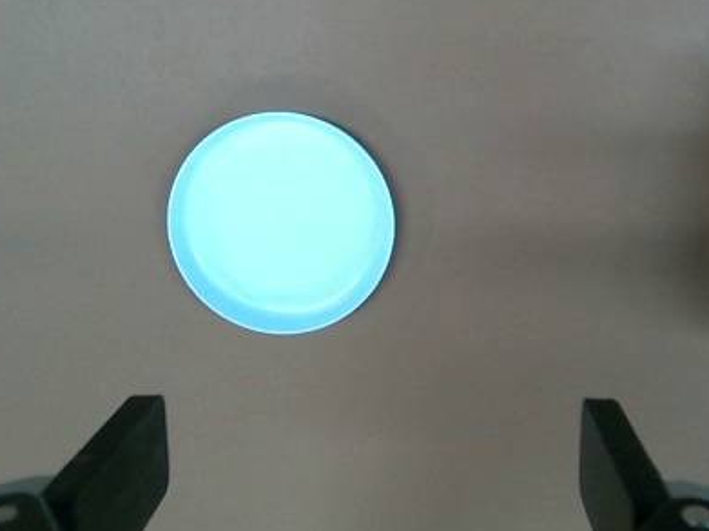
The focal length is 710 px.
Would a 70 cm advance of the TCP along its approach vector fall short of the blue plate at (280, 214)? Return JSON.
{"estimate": false}
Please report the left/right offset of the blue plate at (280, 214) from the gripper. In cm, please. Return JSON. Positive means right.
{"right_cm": -10.5}
